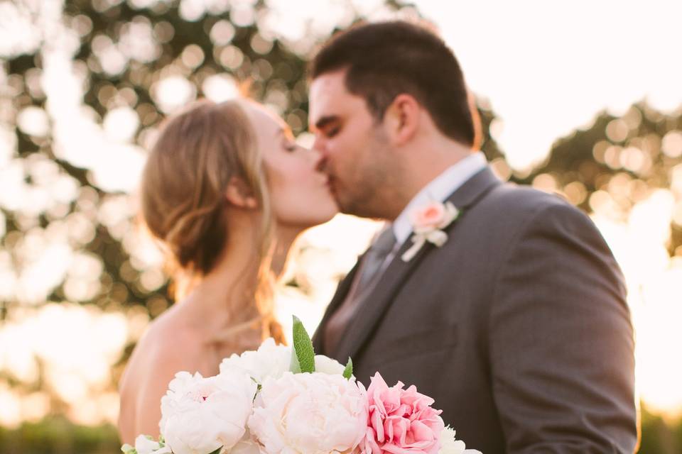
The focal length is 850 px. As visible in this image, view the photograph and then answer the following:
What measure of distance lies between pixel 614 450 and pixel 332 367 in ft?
3.99

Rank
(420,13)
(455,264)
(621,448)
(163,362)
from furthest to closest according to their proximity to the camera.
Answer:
(420,13)
(163,362)
(455,264)
(621,448)

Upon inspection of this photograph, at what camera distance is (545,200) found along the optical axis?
3262 mm

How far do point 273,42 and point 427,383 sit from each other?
14.7 metres

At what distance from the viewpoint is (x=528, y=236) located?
3174 millimetres

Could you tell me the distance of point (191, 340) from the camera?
14.0ft

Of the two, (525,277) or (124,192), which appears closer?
(525,277)

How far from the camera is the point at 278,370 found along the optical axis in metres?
2.13

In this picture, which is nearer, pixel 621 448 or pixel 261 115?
pixel 621 448

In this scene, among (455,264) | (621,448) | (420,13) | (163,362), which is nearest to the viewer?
(621,448)

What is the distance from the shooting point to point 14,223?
16.3 meters

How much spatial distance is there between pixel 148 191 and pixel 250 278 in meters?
0.72

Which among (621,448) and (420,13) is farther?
(420,13)

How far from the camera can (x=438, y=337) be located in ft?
10.8

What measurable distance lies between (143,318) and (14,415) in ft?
9.26

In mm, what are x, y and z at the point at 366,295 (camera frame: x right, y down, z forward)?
(118, 312, 3895)

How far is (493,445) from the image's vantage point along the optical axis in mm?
3168

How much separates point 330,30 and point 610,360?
15.2 metres

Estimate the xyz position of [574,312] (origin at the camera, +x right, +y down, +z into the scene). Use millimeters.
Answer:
(823, 302, 3014)

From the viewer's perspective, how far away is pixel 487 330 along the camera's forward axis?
10.4ft

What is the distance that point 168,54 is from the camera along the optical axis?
16.9m

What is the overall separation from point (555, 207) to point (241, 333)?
193 centimetres

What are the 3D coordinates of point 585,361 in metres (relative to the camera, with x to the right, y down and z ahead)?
(0.85, 0.47, 2.95)
